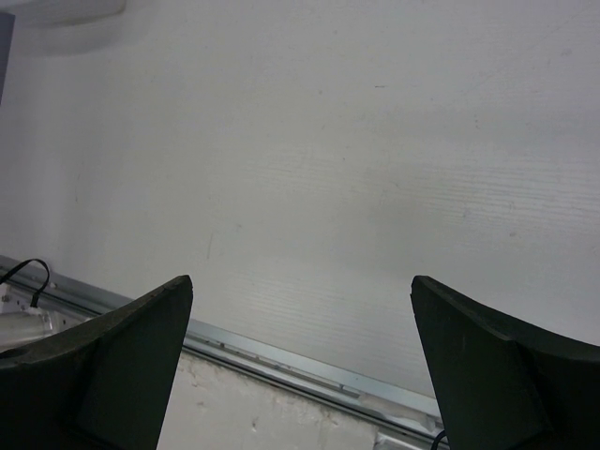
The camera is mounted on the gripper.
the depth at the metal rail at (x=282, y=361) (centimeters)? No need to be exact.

38 centimeters

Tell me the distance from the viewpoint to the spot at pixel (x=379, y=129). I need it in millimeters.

349 millimeters

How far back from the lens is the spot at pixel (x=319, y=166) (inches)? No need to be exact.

15 inches

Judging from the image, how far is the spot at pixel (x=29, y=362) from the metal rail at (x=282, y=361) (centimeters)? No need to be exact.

33 centimeters

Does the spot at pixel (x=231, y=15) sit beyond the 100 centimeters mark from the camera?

No

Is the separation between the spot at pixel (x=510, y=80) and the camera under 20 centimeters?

No

